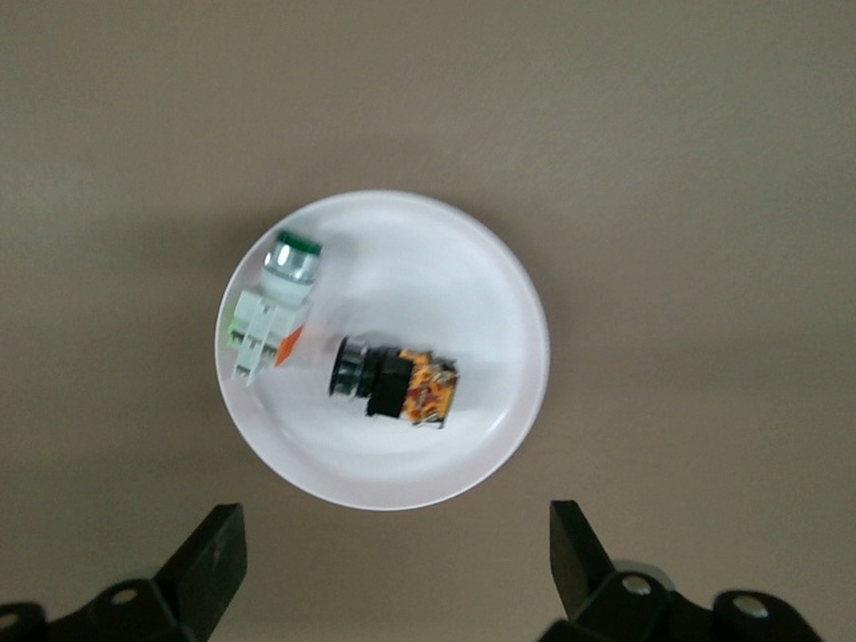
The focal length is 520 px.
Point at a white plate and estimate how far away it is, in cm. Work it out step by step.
Pixel: (415, 274)
Opposite edges: (216, 350), (547, 350)
Apparent size = 547 - 216 = 331 px
Real size ~ 18.4 cm
Depth = focal length * real size / apparent size = 520 * 18.4 / 331 = 28.9 cm
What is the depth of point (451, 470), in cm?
31.2
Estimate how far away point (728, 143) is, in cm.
27.1
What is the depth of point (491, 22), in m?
0.261
